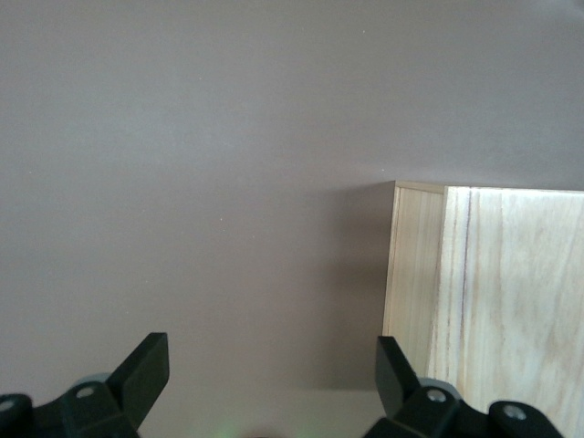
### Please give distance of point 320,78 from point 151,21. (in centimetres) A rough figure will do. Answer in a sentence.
The direct distance between point 320,78 and point 151,21 works out to 30 centimetres.

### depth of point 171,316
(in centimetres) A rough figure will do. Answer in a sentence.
From the viewpoint of this photo, point 171,316 is 66 centimetres away.

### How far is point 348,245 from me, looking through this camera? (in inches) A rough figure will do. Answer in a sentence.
From where the picture was taken, point 348,245 is about 25 inches away.

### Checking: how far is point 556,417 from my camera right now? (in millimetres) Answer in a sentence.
Relative to the camera, point 556,417 sits at a depth of 474 millimetres.

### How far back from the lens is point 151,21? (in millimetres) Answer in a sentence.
Point 151,21 appears at a camera distance of 587 millimetres.

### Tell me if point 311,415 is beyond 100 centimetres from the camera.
no

